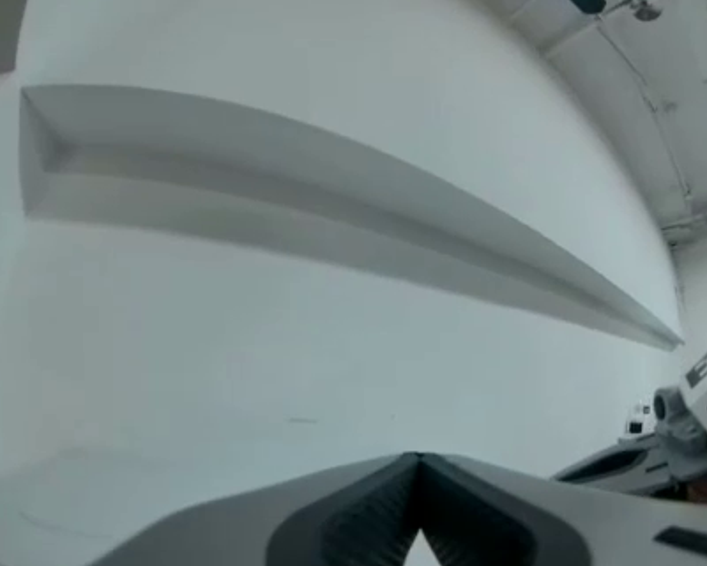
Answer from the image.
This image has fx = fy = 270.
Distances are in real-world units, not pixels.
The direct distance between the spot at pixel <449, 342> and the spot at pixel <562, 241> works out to 44.7 centimeters.
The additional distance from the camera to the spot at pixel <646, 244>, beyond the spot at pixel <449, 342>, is 62.6 centimeters.
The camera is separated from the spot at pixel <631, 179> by 154.4 centimeters.
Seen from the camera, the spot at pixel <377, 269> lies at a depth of 55.0 centimeters.
